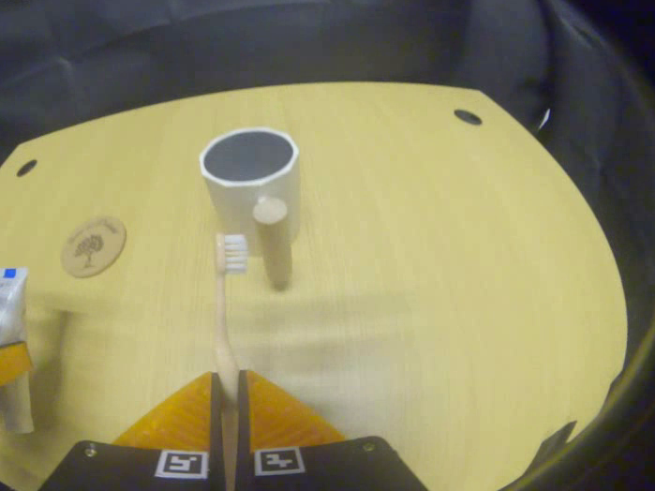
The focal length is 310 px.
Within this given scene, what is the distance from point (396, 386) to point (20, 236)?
0.522 m

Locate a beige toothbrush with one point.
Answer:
(222, 313)

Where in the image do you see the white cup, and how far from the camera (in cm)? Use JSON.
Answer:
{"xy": [251, 186], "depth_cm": 21.2}

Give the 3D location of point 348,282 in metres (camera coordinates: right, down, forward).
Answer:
(0.020, 0.038, 0.279)

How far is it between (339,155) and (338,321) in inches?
9.89

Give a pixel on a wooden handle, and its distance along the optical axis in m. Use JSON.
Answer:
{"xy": [272, 243], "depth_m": 0.203}

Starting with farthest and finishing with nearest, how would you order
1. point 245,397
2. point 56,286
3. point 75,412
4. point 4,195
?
point 4,195
point 56,286
point 75,412
point 245,397

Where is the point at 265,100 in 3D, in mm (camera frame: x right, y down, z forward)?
(-96, -306, 498)

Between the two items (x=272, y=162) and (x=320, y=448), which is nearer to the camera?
(x=320, y=448)

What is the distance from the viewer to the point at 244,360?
22.7 centimetres

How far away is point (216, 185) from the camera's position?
0.215 meters

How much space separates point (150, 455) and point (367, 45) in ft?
2.363

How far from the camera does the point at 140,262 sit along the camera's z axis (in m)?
0.274

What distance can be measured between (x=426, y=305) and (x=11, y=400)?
366 millimetres

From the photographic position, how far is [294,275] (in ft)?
0.920

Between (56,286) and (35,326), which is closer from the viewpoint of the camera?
(35,326)

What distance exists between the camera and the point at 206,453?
69 mm

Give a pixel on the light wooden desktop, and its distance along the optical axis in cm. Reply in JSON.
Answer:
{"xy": [431, 285], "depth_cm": 28.1}

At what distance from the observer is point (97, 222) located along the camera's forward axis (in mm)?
296

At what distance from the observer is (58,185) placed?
13.19 inches

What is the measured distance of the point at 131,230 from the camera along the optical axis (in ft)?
0.978
